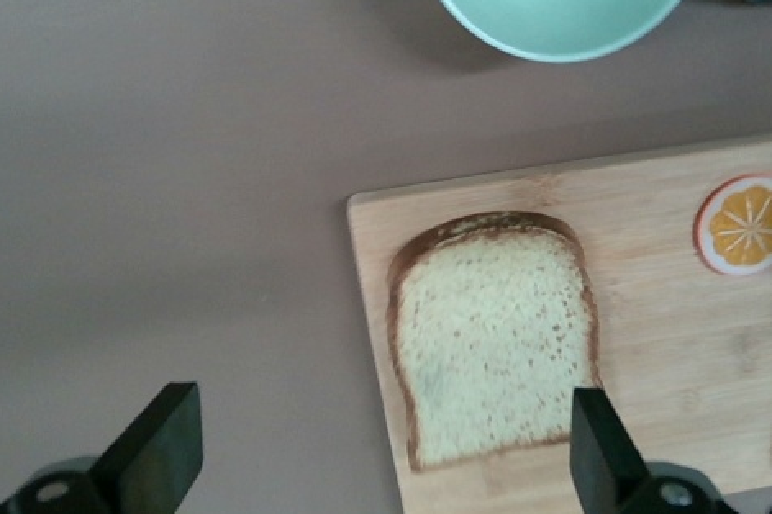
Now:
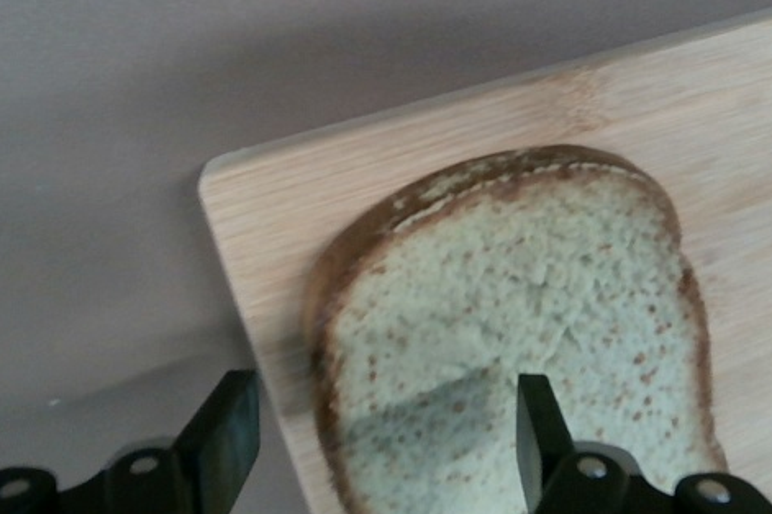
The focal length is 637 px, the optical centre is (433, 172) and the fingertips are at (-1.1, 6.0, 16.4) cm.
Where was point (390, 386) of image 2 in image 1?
[424, 317]
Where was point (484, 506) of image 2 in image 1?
[464, 386]
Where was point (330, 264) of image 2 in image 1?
[404, 255]
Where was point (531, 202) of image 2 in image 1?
[504, 241]
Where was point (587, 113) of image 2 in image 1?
[547, 197]
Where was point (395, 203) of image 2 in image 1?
[439, 232]
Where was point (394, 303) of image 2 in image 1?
[431, 279]
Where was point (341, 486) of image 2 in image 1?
[394, 360]
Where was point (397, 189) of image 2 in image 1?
[443, 222]
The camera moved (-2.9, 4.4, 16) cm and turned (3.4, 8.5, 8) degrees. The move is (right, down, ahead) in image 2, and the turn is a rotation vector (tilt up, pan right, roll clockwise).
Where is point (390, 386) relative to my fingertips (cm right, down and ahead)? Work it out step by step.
Same point in image 1: (424, 317)
Lens distortion: small
With the camera's turn undone = (424, 317) rotated by (-3.4, -8.5, -8) degrees = (352, 366)
Shift in x = 352 - 390 = -38 px
Pixels from centre = 352 - 433 = -81 px
Depth = (focal length * move right - pixels from centre * move ahead) / shift = (637 * (-2.9) - (-81) * 16) / (-38) = (-1847.3 - (-1296)) / (-38) = -551.3 / (-38) = 14.5 cm
Right of the camera = (x - centre x) * depth / focal length = (390 - 433) * 14.5 / 637 = -1.0 cm
Down from the camera = (y - centre y) * depth / focal length = (386 - 172) * 14.5 / 637 = 4.9 cm
Offset = (right, down, depth) - fingertips = (-1.0, 4.9, 14.5) - (-1.1, 6.0, 16.4) = (0.1, -1.1, -1.9) cm
Would the fingertips close on that exact spot? maybe
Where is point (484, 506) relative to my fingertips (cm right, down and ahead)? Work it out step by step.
Same point in image 1: (464, 386)
Lens distortion: small
With the camera's turn undone = (464, 386) rotated by (-3.4, -8.5, -8) degrees = (402, 429)
Shift in x = 402 - 484 = -82 px
Pixels from centre = 402 - 433 = -31 px
Depth = (focal length * move right - pixels from centre * move ahead) / shift = (637 * (-2.9) - (-31) * 16) / (-82) = (-1847.3 - (-496)) / (-82) = -1351.3 / (-82) = 16.5 cm
Right of the camera = (x - centre x) * depth / focal length = (484 - 433) * 16.5 / 637 = 1.3 cm
Down from the camera = (y - centre y) * depth / focal length = (506 - 172) * 16.5 / 637 = 8.7 cm
Offset = (right, down, depth) - fingertips = (1.3, 8.7, 16.5) - (-1.1, 6.0, 16.4) = (2.4, 2.7, 0.1) cm
Would the fingertips close on that exact spot? no
